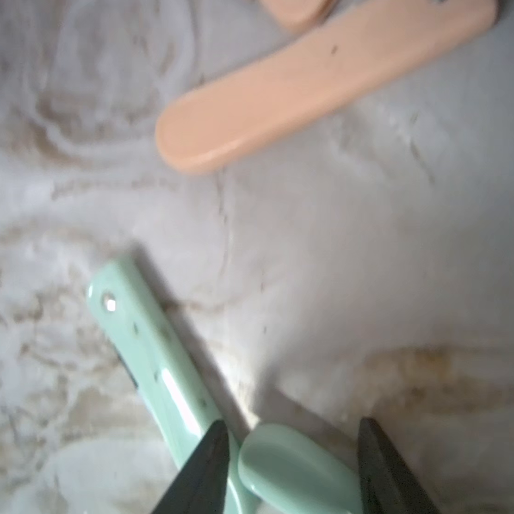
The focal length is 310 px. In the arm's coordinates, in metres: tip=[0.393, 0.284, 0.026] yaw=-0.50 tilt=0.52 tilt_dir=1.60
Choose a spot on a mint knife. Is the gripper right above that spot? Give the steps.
Mint knife: at (290, 473)
Spot straight below the gripper: (302, 425)
Error right in the image ≈ -0.002 m
Error up in the image ≈ -0.010 m
Image right, in the arm's axes = (cos(yaw), sin(yaw)) = (cos(-0.50), sin(-0.50)) = (0.878, -0.479)
Image up, in the arm's axes = (-sin(yaw), cos(yaw)) = (0.479, 0.878)
Move = error right × image right + error up × image up = -0.002 × (0.878, -0.479) + (-0.010) × (0.479, 0.878) = (-0.007, -0.008) m
Goal = tip + move = (0.393, 0.284) + (-0.007, -0.008) = (0.386, 0.276) m
Length of the move = √((-0.007)² + (-0.008)²) = 0.011 m
Lined up (within 0.02 m)? 0.011 < 0.02, so yes
